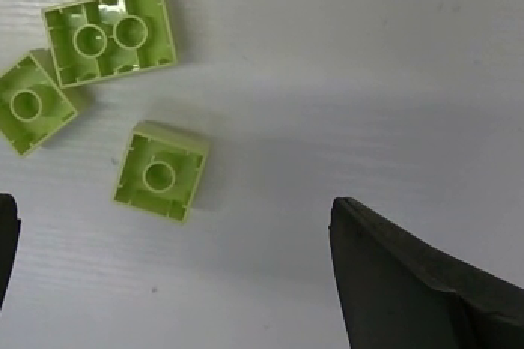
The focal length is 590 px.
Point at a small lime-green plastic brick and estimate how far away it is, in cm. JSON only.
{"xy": [24, 101], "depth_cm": 23.9}
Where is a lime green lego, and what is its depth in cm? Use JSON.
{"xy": [106, 36], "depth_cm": 22.7}
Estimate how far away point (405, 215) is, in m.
0.26
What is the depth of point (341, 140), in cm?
25.0
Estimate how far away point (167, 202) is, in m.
0.24
